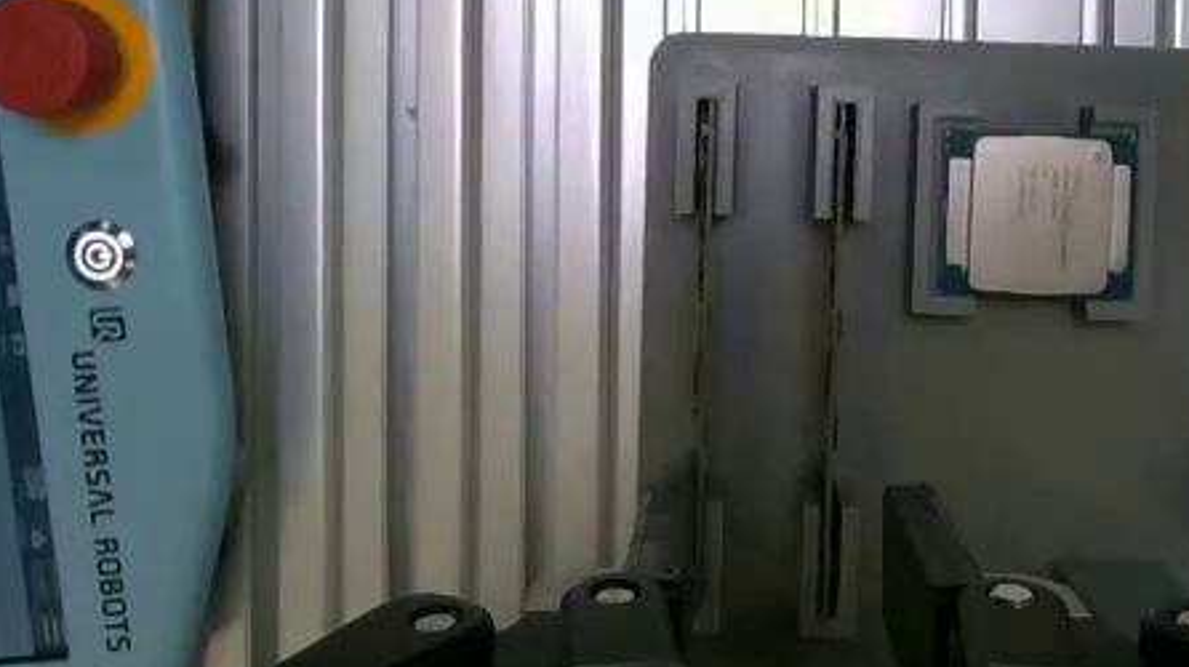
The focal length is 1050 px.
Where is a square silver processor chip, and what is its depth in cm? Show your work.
Pixel: (1041, 236)
Edges: (1042, 137), (1042, 294)
Size in the image = 294 - 137 = 157 px
Physical size ~ 4.2 cm
Depth = focal length * physical size / size in the image = 1050 * 4.2 / 157 = 28.1 cm
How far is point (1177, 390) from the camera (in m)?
0.293
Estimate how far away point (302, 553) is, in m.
0.303
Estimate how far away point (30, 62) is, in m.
0.241
